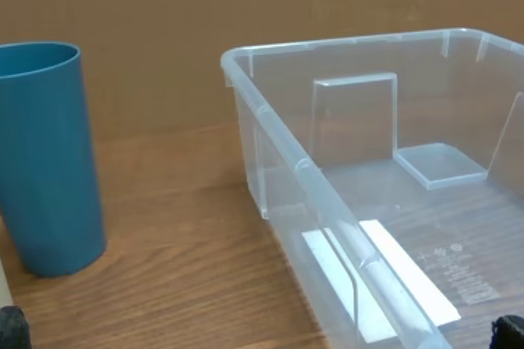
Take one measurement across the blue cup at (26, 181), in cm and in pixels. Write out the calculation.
True size ≈ 17.8 cm
Edge pixels: (7, 46), (39, 274)
Apparent size = √((39 − 7)² + (274 − 46)²) = 230 px
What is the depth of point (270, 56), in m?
0.439
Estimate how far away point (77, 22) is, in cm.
53.6
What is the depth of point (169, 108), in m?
0.610
